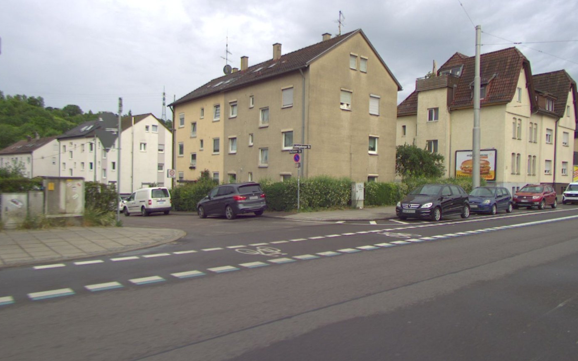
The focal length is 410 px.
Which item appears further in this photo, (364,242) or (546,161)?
(546,161)

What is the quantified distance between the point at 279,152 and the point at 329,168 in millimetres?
3480

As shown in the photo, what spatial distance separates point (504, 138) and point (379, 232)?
29932 mm

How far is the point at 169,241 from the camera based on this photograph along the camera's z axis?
1065cm

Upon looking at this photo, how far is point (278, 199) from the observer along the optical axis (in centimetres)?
2078

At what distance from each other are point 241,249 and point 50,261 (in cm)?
385

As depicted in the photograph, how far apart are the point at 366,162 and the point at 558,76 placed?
3266cm

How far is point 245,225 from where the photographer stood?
15297 millimetres

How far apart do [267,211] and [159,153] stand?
4187 cm

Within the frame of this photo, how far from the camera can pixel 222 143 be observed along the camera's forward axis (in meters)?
32.8

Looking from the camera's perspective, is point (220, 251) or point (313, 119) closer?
point (220, 251)

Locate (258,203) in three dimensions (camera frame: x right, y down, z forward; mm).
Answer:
(-1388, 1022, 18577)

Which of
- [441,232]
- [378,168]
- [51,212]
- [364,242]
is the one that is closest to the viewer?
[364,242]

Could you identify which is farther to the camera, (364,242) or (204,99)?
(204,99)

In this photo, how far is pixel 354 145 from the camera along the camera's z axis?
2778 centimetres

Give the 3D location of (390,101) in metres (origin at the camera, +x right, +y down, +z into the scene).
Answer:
(7.31, -5.50, 30.30)

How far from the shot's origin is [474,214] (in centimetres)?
2092

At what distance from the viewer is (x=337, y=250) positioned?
936 cm

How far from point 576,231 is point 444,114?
28.9m

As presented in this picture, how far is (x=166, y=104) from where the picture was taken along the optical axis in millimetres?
39646

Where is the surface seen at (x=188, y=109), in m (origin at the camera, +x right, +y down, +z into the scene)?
(-9.31, -6.26, 37.45)

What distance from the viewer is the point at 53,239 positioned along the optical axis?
9742mm

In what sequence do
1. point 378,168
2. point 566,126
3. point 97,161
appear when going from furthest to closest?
1. point 97,161
2. point 566,126
3. point 378,168
